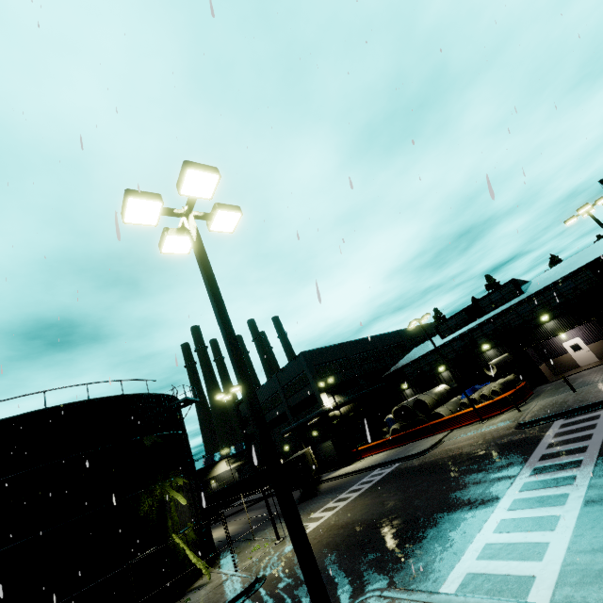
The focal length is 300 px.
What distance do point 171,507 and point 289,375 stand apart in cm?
2635

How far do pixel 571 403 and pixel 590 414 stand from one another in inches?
102

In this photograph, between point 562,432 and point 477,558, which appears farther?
point 562,432

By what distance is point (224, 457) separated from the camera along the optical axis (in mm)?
73562

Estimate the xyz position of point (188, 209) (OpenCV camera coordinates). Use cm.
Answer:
(-242, -197, 648)

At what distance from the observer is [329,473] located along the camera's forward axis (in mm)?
36344

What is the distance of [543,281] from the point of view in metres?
32.3

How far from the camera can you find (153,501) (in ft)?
60.6

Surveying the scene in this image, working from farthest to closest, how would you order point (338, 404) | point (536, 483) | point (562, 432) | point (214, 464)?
point (214, 464)
point (338, 404)
point (562, 432)
point (536, 483)

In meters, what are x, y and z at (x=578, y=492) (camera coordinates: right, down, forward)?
(8.87, 6.10, 9.64)

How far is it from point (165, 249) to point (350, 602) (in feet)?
37.3

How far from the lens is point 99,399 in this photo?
63.6ft

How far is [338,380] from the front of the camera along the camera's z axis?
43.0 m

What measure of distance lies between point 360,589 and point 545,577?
5710 mm

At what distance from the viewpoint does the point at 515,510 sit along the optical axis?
1032 centimetres

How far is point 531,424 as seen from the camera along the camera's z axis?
18672 mm

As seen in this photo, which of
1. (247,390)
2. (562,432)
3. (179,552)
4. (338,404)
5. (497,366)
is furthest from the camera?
(338,404)

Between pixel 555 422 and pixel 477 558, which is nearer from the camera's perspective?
pixel 477 558

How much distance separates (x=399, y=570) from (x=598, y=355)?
98.7ft

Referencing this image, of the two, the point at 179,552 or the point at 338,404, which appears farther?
the point at 338,404

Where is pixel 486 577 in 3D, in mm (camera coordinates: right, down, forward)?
(4841, 7205, 7883)

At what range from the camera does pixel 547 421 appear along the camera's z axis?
58.3 ft

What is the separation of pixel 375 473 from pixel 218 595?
15564mm
